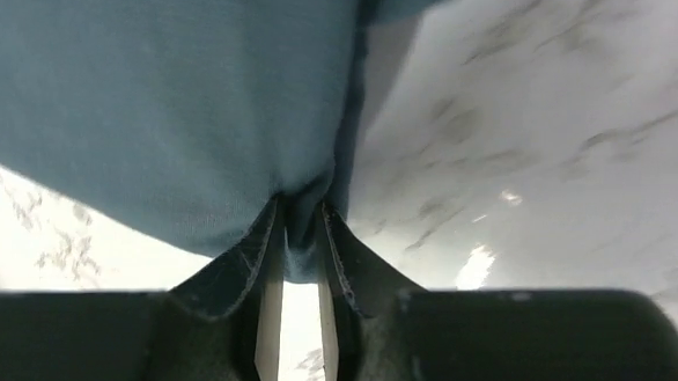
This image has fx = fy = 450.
The picture puts the cloth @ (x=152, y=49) at a depth of 153 mm.
The left/right displacement of the cloth relative to the tool tip is 50 mm left.
